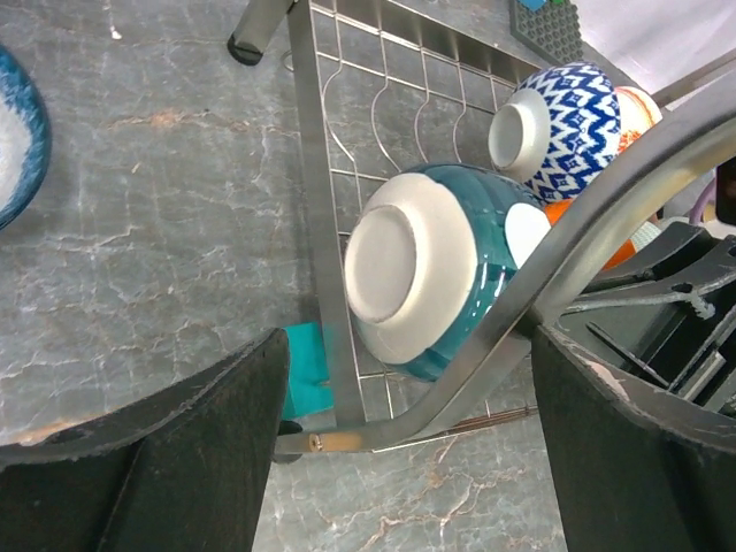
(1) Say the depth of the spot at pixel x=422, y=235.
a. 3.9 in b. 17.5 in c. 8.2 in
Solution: c
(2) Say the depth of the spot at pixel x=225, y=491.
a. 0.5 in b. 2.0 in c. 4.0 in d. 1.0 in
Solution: c
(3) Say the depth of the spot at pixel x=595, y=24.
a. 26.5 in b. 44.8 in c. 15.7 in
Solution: a
